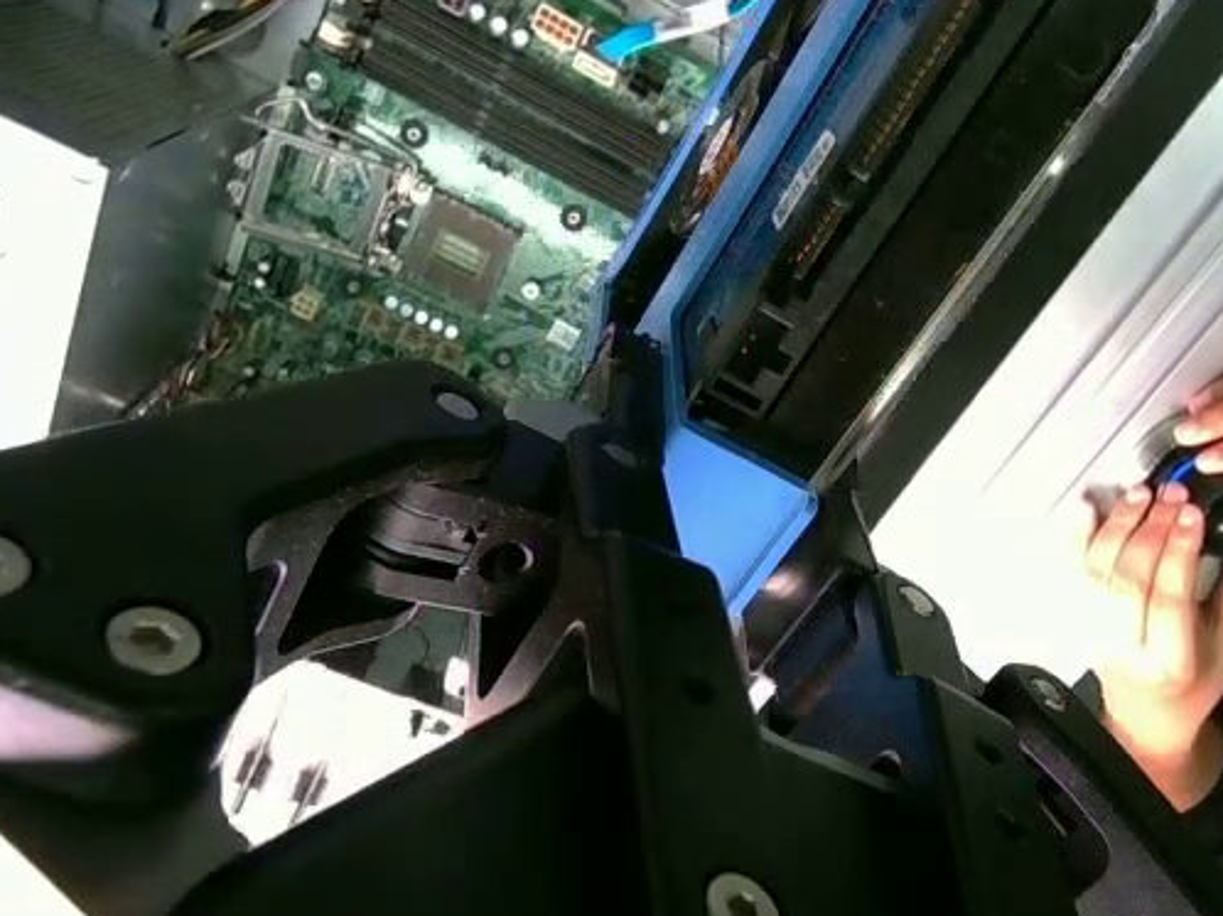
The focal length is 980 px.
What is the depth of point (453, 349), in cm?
44.5
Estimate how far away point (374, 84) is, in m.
0.392
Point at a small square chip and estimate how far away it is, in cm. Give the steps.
Location: (460, 249)
Endpoints: (416, 230), (501, 272)
Size in the image = sqrt((501 - 416)^2 + (272 - 230)^2) = 95 px
Real size: about 4.1 cm
Distance from the camera = focal length * real size / size in the image = 980 * 4.1 / 95 = 42.3 cm
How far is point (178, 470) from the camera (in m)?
0.080
